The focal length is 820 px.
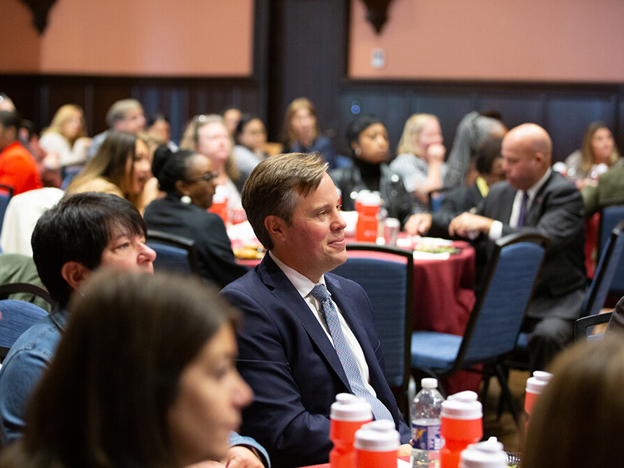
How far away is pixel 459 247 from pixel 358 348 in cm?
233

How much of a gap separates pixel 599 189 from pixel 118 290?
547 cm

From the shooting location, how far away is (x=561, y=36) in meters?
9.15

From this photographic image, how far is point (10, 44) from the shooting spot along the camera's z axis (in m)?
11.3

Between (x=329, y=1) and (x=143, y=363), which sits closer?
(x=143, y=363)

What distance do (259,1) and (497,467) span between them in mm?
9546

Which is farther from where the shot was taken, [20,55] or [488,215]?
[20,55]

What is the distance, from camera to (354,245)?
3237mm

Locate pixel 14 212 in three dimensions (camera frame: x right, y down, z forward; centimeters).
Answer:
(-145, -11, 400)

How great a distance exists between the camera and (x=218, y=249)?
369cm

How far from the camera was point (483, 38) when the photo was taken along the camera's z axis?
9.42 metres

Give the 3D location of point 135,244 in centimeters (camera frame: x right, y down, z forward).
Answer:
(-45, 3, 209)

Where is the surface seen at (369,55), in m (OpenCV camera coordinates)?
(0.69, -2.15, 9.90)

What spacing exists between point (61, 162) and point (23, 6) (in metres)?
3.75

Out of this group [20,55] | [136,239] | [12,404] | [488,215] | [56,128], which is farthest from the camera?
[20,55]

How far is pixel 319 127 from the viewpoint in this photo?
9.19 meters

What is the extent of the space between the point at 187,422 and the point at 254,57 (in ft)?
31.7

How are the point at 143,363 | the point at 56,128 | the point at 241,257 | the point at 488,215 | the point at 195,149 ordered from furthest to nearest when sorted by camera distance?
the point at 56,128 > the point at 195,149 > the point at 488,215 > the point at 241,257 > the point at 143,363

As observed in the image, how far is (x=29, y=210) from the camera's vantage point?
398cm

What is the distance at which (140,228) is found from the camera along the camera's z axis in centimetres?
213

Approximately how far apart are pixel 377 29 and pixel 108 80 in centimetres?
386

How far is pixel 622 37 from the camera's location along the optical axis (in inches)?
352

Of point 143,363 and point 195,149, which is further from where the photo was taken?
point 195,149
